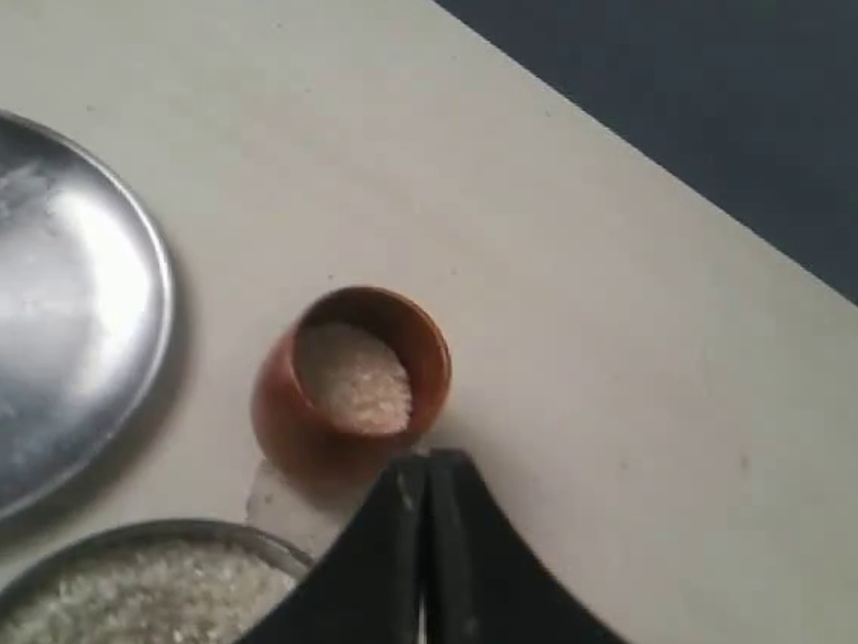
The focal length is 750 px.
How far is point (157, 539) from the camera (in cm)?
25.3
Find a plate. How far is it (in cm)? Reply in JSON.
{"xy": [59, 263], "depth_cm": 33.7}
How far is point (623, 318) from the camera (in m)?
0.462
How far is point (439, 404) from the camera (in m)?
0.297
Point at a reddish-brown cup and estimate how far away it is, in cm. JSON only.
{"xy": [322, 456], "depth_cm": 29.0}
